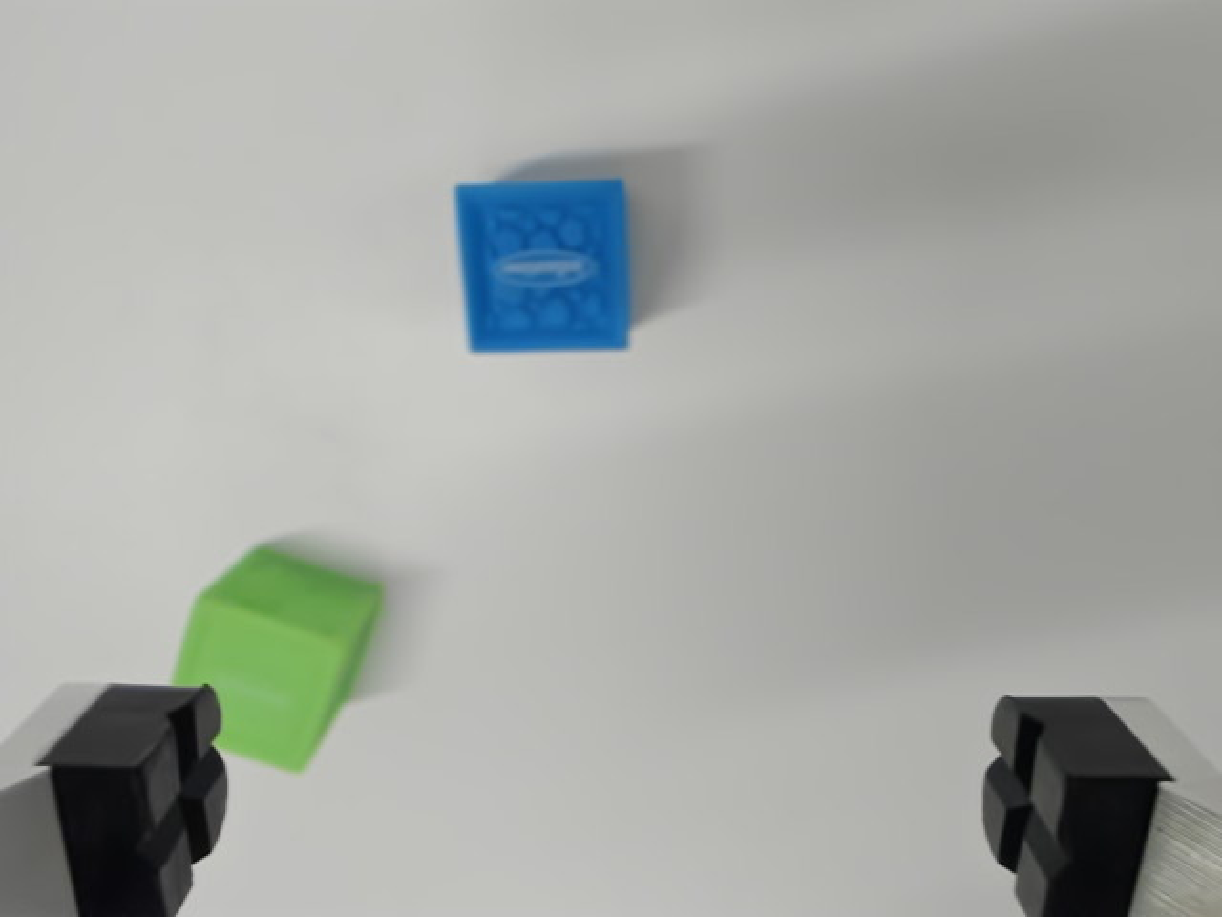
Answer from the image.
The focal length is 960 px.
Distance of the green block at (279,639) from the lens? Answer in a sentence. It's 13.6 in away.
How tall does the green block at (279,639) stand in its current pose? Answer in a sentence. It stands 2.1 in high.
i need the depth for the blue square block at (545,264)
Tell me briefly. 12.4 in or so.
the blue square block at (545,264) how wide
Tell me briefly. Something like 2.1 in.
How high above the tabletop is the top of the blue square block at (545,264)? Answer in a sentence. Its top is 1.9 in up.
